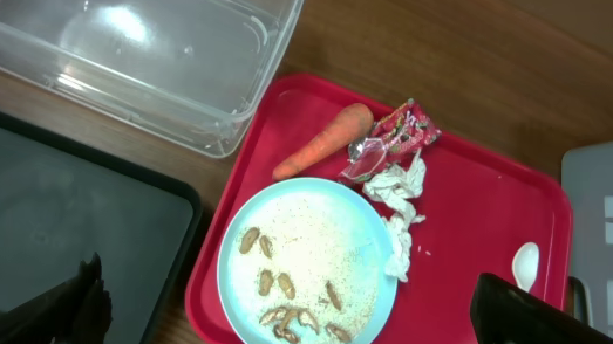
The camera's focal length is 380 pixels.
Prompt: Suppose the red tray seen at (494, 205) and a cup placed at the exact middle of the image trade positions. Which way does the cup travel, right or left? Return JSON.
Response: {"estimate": "right"}

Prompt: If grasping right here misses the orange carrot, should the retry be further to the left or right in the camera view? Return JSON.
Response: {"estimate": "right"}

